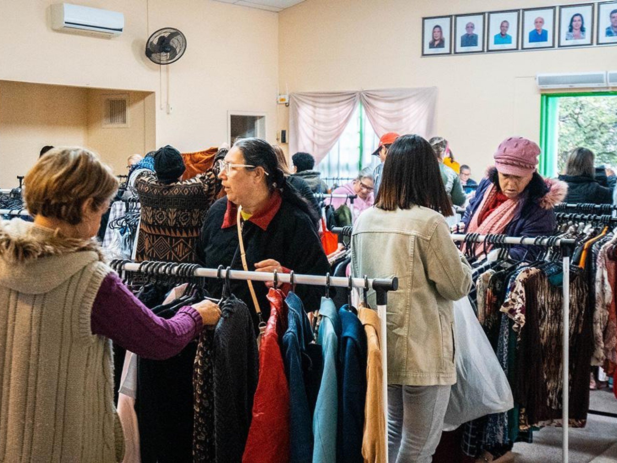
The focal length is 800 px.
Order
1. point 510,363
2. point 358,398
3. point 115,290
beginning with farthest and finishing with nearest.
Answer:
point 510,363 → point 358,398 → point 115,290

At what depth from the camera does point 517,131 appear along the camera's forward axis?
995cm

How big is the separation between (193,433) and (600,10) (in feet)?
28.2

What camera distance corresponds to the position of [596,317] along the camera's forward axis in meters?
3.74

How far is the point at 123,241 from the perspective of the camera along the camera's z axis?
444 cm

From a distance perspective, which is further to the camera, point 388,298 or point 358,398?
point 388,298

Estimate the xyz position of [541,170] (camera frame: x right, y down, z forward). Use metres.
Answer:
(2.89, -0.76, 9.97)

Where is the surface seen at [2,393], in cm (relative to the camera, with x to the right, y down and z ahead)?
(-68, 36, 179)

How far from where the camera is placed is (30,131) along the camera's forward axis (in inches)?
390

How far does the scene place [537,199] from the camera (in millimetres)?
3631

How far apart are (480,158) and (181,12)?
4.28 meters

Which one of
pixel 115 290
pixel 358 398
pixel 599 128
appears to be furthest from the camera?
pixel 599 128

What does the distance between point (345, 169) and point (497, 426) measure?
8308mm

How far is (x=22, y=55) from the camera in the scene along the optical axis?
8721mm

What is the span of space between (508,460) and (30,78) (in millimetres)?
6985

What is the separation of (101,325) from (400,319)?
1.11m

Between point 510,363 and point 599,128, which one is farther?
point 599,128

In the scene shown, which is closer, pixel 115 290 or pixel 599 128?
pixel 115 290

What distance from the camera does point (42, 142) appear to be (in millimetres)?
10069

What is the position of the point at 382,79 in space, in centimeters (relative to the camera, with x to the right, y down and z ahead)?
(99, -206, 1088)

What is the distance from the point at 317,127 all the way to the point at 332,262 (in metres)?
8.19

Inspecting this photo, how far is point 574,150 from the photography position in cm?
534

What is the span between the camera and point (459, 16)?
33.6ft
